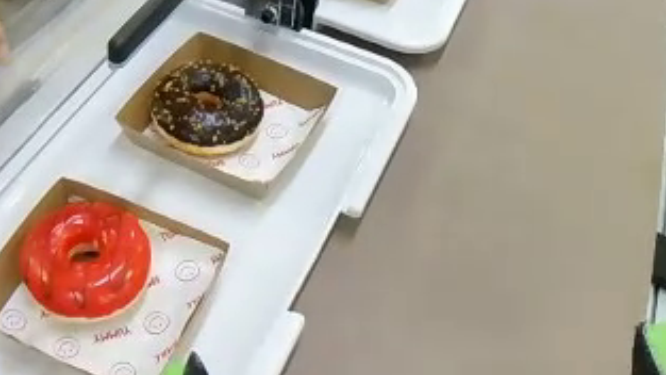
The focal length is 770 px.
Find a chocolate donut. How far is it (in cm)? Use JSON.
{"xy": [207, 105], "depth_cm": 62.0}
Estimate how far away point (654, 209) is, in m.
0.66
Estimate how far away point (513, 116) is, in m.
0.72
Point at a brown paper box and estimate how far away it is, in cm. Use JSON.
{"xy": [281, 79], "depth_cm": 66.8}
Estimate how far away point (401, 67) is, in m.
0.69
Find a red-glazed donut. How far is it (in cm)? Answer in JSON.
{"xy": [88, 254], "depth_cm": 50.9}
